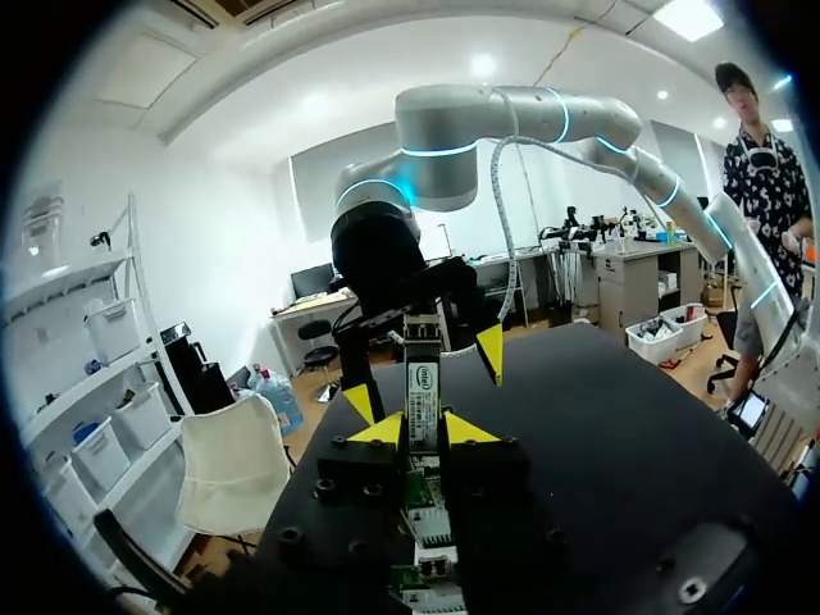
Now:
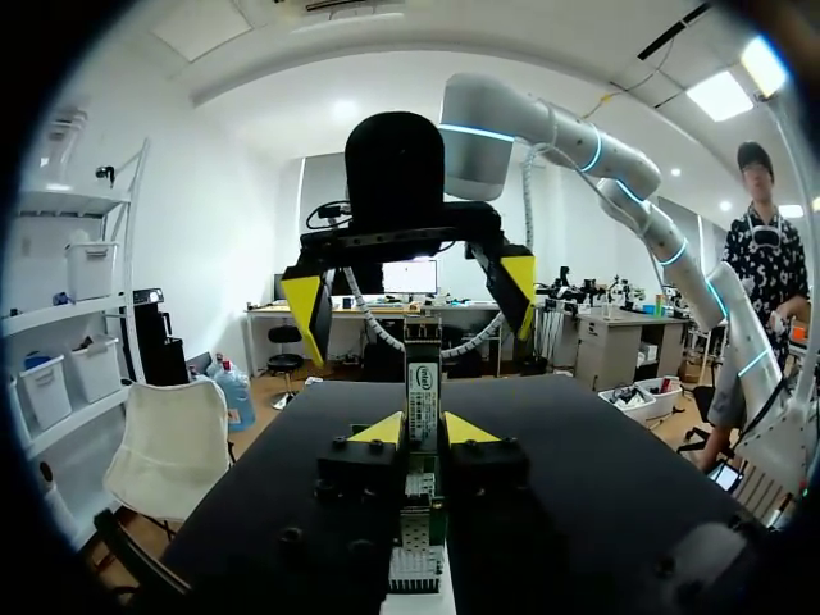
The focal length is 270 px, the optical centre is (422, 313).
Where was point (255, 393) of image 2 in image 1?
[298, 392]
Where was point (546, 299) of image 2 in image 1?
[559, 241]
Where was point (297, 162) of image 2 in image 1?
[284, 163]
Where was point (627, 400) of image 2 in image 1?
[654, 332]
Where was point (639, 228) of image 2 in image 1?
[628, 176]
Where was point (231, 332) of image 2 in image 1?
[262, 340]
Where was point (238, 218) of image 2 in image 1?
[241, 232]
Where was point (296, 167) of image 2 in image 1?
[285, 168]
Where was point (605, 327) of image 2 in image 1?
[621, 262]
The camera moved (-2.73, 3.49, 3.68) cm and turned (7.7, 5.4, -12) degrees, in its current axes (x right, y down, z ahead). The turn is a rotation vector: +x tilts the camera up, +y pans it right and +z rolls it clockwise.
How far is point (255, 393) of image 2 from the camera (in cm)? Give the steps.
Match in image 1: (298, 392)
Lens distortion: too large to triangulate
Depth by eye ≈ 207.3 cm
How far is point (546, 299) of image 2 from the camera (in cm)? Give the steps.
Match in image 1: (559, 241)
Lens distortion: too large to triangulate
Depth by eye ≈ 240.4 cm
